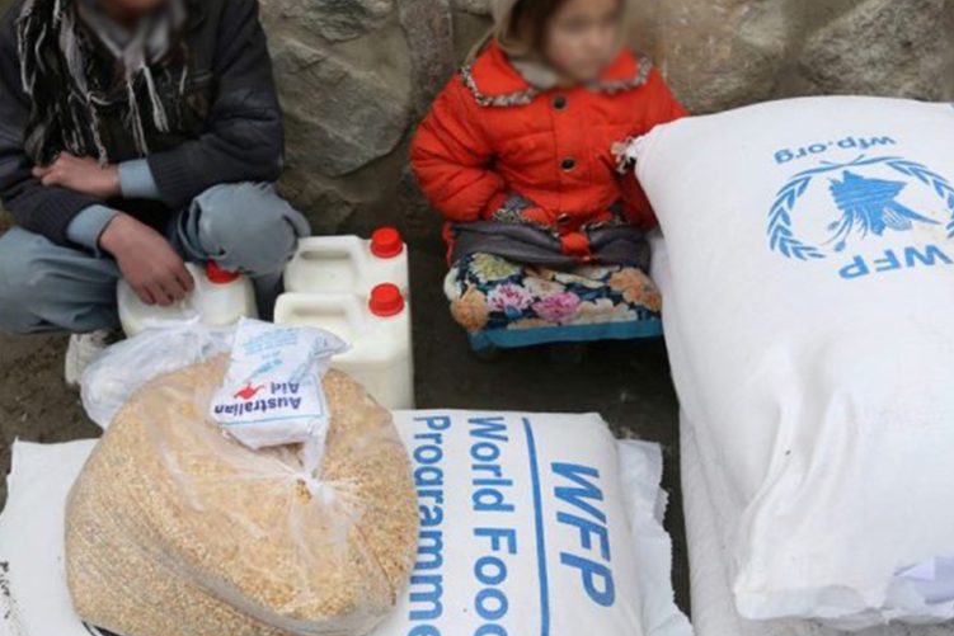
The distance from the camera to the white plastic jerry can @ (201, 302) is 2.62m.
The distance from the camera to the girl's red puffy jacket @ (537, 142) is 2.58m.
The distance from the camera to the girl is 2.60m.
